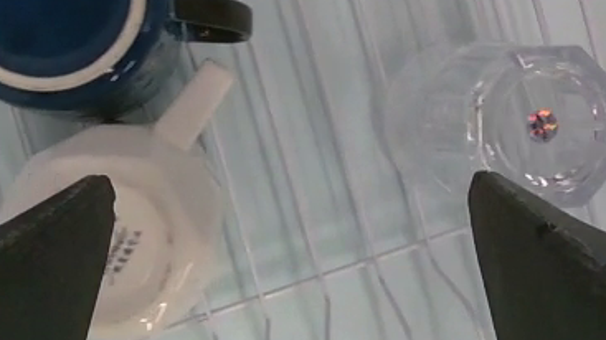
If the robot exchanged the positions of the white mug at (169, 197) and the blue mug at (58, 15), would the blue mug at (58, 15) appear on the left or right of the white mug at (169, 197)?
right
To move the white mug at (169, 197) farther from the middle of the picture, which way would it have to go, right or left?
left
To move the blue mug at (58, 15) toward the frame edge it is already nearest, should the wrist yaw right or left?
right
